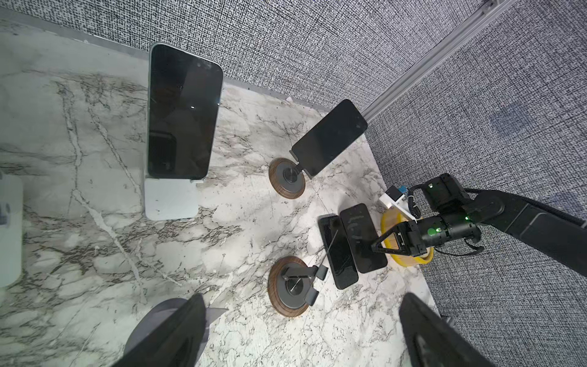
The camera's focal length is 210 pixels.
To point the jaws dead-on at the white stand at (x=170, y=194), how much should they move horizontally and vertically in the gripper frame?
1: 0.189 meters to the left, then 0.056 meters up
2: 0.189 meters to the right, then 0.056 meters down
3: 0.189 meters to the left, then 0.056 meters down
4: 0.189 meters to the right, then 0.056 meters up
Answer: 3
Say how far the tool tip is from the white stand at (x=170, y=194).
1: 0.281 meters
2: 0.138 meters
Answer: 1
